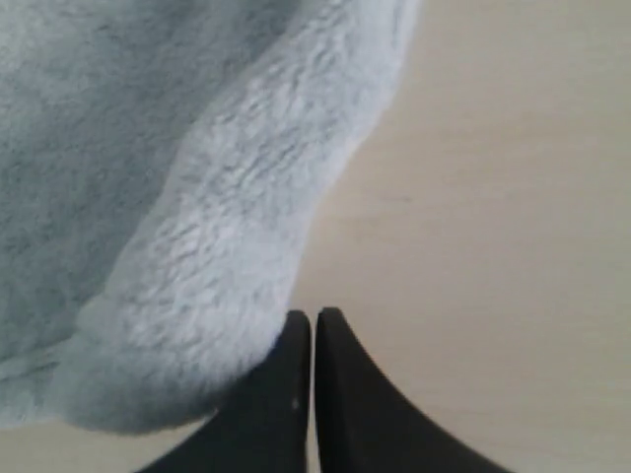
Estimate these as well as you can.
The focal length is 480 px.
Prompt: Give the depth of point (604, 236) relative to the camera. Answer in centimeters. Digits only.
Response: 11.5

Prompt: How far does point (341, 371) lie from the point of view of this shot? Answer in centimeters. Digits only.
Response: 8.7

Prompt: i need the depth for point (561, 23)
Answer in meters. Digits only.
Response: 0.104

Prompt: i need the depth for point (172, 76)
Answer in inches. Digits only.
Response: 4.9

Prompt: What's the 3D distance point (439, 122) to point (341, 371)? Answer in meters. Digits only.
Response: 0.062

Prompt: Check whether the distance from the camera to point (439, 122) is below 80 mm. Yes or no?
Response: No

